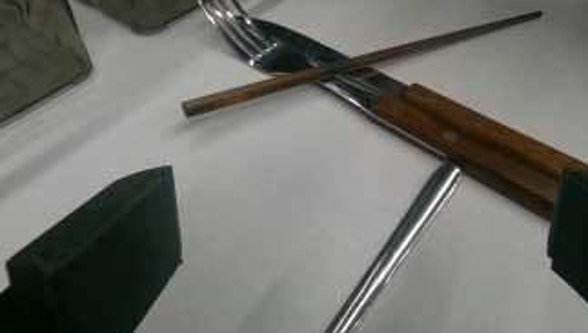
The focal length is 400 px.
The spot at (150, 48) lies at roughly 0.206 m from the camera.
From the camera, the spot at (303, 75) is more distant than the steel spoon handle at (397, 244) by 0.044 m.
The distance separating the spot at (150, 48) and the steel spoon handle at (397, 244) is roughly 0.156 m.
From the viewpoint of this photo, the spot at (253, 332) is 0.124 m away.
